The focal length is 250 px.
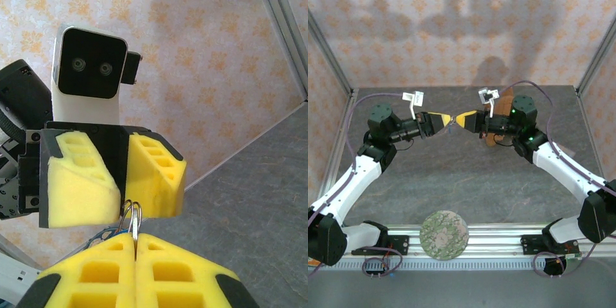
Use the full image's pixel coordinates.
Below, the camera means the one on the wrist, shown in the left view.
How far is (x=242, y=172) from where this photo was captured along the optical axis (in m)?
0.625

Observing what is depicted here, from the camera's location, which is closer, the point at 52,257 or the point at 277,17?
the point at 277,17

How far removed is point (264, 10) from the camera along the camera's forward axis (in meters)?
0.658

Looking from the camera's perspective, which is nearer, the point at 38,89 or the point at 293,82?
the point at 38,89

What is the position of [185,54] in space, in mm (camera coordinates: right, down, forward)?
(82, -259, 655)

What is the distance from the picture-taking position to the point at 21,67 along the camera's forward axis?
21.2 cm

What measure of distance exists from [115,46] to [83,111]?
0.051 meters

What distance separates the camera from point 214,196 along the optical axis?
2.032 ft

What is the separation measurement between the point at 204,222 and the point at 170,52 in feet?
1.401

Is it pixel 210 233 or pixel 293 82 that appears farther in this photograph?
pixel 293 82

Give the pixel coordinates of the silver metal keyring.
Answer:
(131, 218)

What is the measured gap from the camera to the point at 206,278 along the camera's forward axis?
6.4cm

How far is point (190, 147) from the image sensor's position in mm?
752

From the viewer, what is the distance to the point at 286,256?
41.7 cm

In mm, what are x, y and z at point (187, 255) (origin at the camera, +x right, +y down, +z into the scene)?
(10, 30, 75)

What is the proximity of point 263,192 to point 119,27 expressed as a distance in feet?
1.640

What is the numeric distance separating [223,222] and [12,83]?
0.475 m

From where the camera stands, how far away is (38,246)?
2.488 feet
